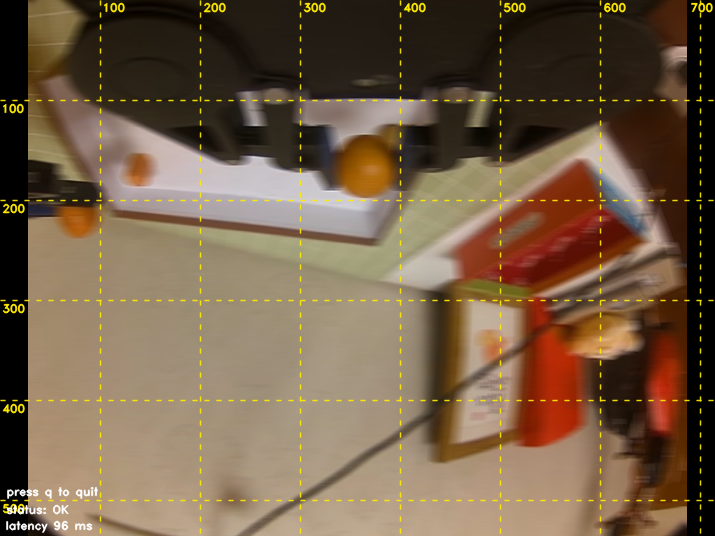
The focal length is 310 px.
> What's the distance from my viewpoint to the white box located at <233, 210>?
roughly 322 millimeters
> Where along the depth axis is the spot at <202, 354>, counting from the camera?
roughly 395 millimeters
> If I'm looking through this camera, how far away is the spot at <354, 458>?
roughly 434 millimeters
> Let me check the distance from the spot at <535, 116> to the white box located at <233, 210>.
roughly 321 millimeters
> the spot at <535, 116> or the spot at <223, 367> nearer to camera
the spot at <535, 116>
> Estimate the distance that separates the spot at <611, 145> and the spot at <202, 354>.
roughly 590 millimeters
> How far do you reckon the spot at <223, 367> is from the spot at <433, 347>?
roughly 398 millimeters
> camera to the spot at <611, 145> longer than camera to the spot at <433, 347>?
no
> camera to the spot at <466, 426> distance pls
roughly 496 millimeters
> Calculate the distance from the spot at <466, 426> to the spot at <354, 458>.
roughly 218 millimeters
